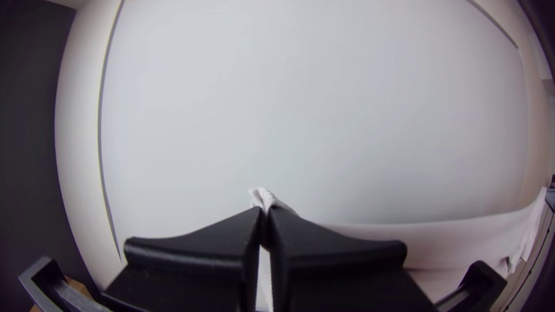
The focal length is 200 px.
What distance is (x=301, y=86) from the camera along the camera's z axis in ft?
1.377

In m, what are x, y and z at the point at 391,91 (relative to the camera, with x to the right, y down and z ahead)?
(0.296, -0.156, 0.380)

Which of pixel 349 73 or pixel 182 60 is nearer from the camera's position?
pixel 349 73

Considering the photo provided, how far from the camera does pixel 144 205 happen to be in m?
0.545

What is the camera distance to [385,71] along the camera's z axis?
37.6 centimetres

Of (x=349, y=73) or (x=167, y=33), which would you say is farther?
(x=167, y=33)

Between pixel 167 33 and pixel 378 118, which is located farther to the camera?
pixel 167 33

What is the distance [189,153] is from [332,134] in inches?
13.73

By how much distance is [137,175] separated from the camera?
1.746 feet

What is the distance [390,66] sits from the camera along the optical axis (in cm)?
36.6

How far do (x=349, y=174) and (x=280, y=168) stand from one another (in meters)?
0.159

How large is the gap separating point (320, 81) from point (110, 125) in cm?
66.7

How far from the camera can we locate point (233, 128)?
0.460m

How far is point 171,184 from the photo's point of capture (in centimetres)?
51.2

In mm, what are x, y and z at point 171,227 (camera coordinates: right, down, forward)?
(-281, 211, 534)

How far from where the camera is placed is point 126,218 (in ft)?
1.887

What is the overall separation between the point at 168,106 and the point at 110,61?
0.381 metres

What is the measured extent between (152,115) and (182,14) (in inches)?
12.68

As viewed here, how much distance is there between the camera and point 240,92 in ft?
1.462

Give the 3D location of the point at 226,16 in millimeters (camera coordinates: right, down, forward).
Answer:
(-102, -374, 423)

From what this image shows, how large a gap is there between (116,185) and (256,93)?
1.886 feet
